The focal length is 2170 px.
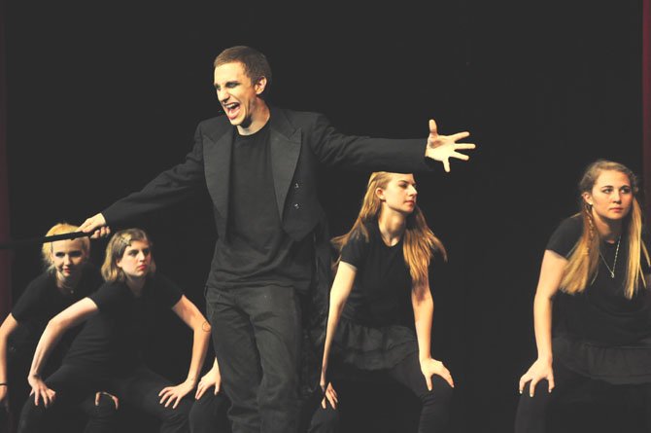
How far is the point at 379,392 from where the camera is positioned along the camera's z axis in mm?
10797

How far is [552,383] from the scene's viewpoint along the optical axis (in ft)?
27.9

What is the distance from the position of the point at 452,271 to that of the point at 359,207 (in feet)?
2.11

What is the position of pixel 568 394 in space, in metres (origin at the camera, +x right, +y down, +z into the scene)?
(0.97, 0.71, 8.66)

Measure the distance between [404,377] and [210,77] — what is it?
2.23 metres

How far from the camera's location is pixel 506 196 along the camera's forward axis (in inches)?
398

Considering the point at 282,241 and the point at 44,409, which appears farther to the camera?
the point at 44,409

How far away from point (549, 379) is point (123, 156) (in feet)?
9.93

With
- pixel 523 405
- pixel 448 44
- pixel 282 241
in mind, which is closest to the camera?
pixel 282 241

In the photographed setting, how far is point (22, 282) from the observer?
10992 mm

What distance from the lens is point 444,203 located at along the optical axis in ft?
33.8

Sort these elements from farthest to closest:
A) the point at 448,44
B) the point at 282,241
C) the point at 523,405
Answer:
1. the point at 448,44
2. the point at 523,405
3. the point at 282,241

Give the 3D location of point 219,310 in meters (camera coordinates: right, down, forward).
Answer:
(-0.33, 0.29, 6.76)

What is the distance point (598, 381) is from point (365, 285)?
1.20 meters

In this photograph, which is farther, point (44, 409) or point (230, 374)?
point (44, 409)

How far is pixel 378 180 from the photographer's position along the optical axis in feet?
30.7

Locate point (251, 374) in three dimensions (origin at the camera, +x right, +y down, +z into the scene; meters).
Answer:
(-0.23, 0.48, 6.69)

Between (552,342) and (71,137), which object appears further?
(71,137)

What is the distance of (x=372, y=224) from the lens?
9398 mm

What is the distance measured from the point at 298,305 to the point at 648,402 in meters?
2.27

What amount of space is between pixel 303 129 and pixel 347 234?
2.83m

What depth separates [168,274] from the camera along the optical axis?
10789 mm

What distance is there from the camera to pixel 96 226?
711 centimetres
